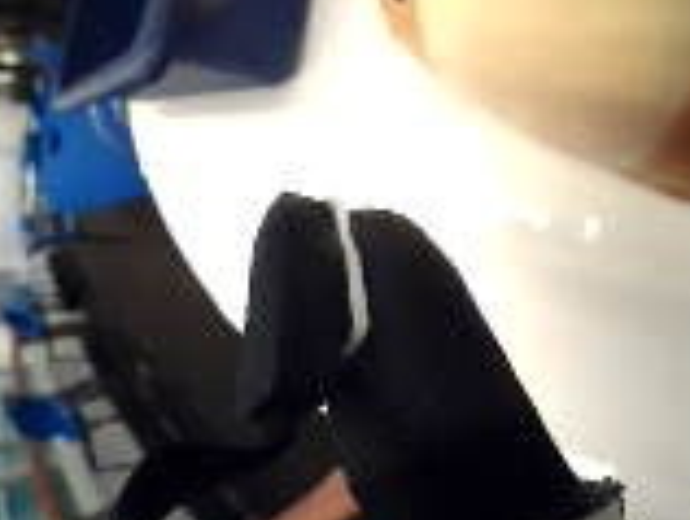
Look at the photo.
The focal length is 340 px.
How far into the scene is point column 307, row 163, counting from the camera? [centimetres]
Somewhere near 19.6cm.

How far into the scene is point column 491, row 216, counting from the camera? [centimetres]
Somewhere near 15.1cm.

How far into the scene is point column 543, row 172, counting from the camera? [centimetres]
Somewhere near 13.5cm.

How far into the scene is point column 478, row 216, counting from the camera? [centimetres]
Somewhere near 15.4cm.

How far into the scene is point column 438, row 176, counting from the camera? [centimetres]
Somewhere near 16.0cm.

